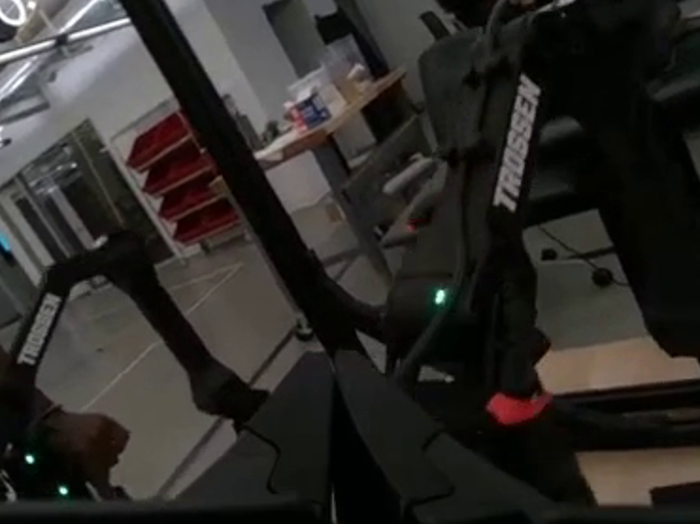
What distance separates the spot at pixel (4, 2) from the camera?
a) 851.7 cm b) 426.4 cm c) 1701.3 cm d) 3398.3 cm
b) 426.4 cm
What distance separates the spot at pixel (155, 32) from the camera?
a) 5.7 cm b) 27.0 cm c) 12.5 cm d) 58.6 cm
d) 58.6 cm
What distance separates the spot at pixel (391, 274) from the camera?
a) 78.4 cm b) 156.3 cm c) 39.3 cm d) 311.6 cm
d) 311.6 cm
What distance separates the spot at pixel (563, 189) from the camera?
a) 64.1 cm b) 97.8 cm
b) 97.8 cm
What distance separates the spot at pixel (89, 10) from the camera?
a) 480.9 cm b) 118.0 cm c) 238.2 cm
a) 480.9 cm
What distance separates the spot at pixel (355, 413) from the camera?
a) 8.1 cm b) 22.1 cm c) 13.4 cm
a) 8.1 cm
